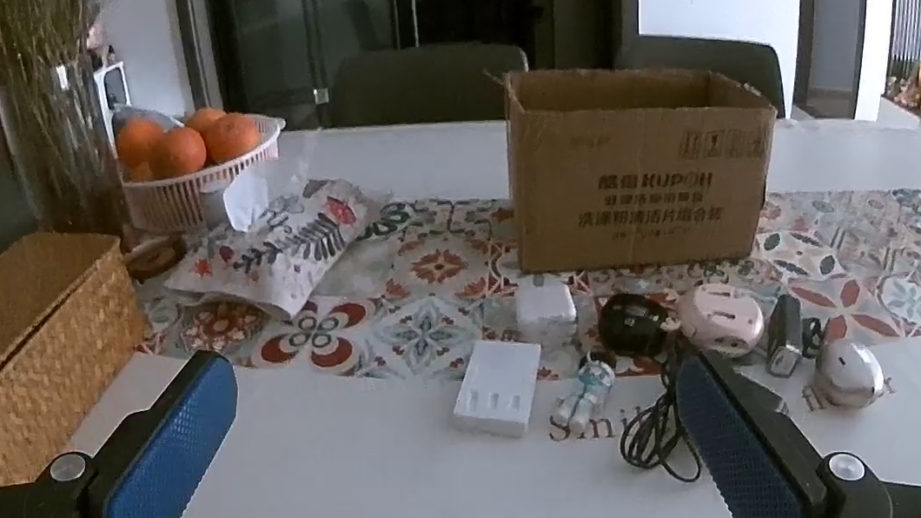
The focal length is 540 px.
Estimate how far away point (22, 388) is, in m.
0.263
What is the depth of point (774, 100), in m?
0.956
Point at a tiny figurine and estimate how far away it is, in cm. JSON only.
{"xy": [584, 388], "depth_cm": 32.3}
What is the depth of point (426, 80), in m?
0.939
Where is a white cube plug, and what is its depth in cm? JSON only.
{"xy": [546, 314], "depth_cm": 38.5}
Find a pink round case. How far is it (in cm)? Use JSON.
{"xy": [725, 317], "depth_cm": 35.0}
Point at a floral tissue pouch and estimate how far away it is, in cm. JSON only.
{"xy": [279, 253], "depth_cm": 43.6}
